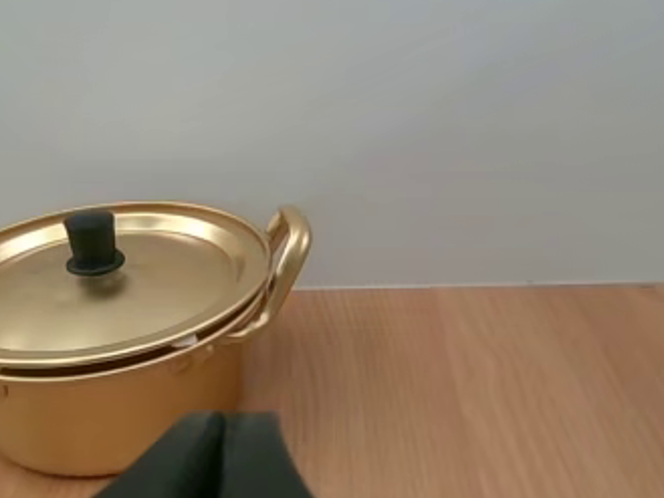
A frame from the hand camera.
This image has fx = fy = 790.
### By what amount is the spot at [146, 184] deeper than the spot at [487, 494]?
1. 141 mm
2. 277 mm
1.

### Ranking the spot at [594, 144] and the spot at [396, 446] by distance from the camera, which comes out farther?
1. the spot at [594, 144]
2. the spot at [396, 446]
1.

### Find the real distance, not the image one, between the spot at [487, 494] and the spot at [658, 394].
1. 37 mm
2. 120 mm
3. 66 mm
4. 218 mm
2.

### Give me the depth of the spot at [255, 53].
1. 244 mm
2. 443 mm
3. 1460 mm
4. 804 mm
2.

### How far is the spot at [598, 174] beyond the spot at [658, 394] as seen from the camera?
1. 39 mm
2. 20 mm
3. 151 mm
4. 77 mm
4.

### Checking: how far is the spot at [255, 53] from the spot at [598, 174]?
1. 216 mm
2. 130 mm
1.

